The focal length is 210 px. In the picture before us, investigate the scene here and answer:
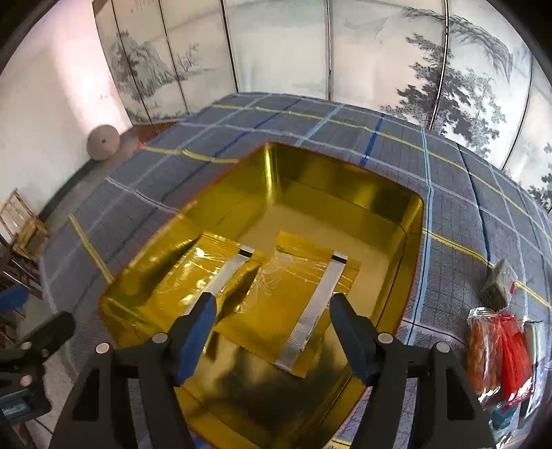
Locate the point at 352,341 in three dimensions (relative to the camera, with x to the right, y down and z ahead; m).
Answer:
(0.033, 0.041, 0.075)

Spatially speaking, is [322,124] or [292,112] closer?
[322,124]

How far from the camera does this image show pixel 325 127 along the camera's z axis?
340 millimetres

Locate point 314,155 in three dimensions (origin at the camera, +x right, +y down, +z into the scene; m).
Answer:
(0.043, -0.084, 0.200)

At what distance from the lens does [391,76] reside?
57.1cm

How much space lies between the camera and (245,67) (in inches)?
32.12

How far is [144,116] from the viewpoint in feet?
4.631

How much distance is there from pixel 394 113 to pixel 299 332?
3.222ft

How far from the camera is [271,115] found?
0.389 m

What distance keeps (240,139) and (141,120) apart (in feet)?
6.144

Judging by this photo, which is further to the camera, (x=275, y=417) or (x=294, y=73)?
(x=294, y=73)

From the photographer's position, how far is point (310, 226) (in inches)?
8.08

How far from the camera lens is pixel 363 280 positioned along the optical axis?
0.167 m

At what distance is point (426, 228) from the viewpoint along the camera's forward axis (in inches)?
7.56

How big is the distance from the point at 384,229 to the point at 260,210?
0.131 m

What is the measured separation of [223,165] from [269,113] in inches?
8.37

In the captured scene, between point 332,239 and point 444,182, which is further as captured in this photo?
point 444,182

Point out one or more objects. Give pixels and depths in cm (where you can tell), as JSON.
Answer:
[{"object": "orange-and-red snack bag", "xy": [496, 355]}, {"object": "gold tray", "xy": [344, 187], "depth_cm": 20.5}, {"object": "small grey-green block", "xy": [498, 286]}]
